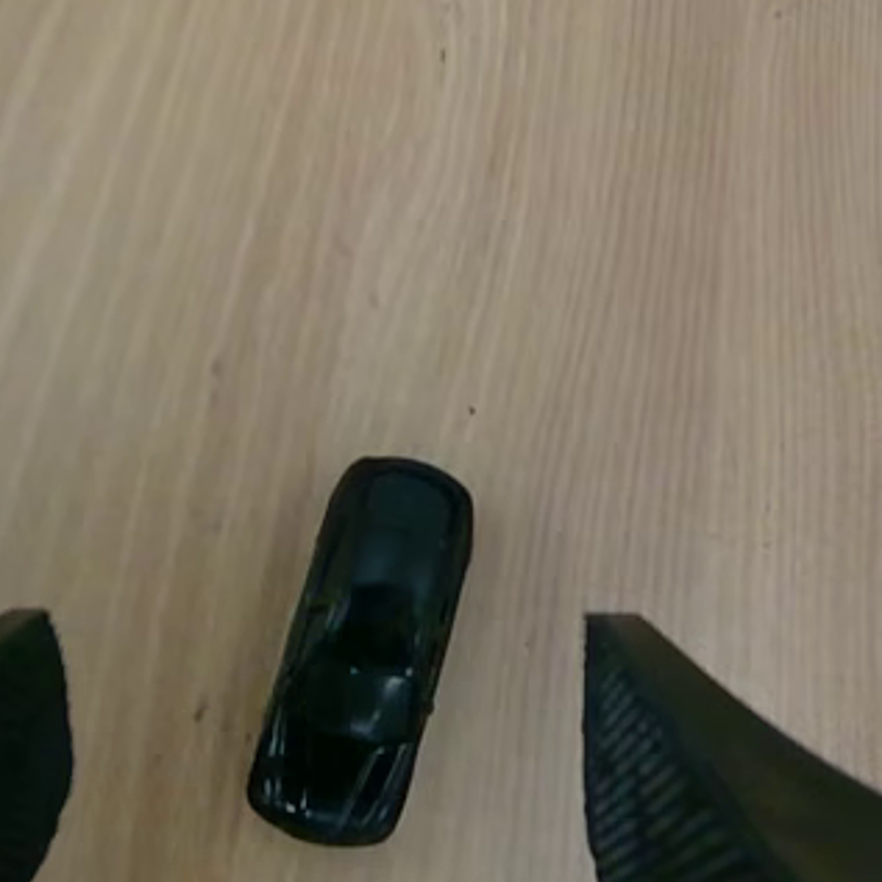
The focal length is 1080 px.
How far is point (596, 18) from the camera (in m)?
0.269
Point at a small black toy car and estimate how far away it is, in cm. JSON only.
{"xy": [363, 646], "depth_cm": 18.4}
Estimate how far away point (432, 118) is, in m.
0.249
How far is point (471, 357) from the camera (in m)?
0.230
